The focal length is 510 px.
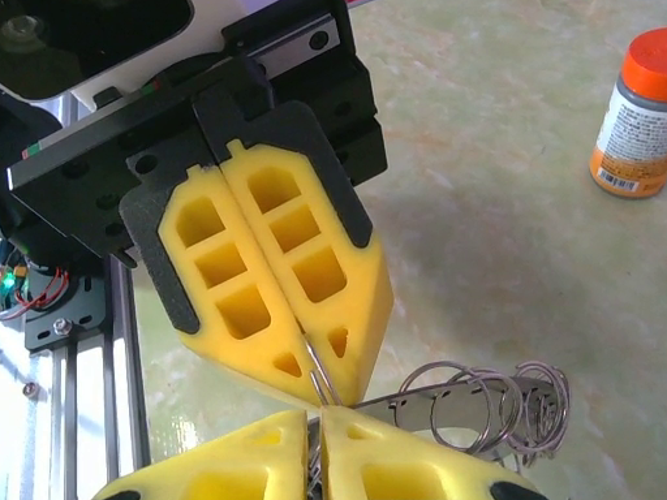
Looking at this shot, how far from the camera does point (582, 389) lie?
0.313 m

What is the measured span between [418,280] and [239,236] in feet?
0.889

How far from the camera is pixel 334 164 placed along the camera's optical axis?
0.120 meters

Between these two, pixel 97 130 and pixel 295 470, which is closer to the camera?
pixel 295 470

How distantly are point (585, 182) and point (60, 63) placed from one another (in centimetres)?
39.0

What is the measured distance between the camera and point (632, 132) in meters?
0.338

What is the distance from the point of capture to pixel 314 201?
0.386ft

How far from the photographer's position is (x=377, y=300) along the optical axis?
0.378 ft

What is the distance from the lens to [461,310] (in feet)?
1.164

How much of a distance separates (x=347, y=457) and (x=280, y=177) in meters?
0.070

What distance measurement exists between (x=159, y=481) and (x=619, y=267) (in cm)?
36.1

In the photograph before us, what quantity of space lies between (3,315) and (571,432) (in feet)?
1.399

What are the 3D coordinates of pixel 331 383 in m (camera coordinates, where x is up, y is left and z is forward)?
(-0.028, 0.001, 0.109)

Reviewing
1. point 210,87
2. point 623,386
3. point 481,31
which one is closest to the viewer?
point 210,87

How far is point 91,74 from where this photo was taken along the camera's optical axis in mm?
108

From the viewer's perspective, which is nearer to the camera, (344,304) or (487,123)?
(344,304)

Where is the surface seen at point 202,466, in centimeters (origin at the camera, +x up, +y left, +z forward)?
(-3.0, 1.8, 7.1)

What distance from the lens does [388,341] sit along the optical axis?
1.150 ft

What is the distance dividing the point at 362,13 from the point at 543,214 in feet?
1.130

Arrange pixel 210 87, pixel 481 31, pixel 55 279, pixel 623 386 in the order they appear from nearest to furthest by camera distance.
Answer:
pixel 210 87
pixel 623 386
pixel 55 279
pixel 481 31

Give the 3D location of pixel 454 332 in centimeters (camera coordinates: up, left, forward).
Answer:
(-5.5, -8.0, 34.6)

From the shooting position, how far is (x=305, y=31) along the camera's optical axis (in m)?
0.142

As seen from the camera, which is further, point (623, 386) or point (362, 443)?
point (623, 386)
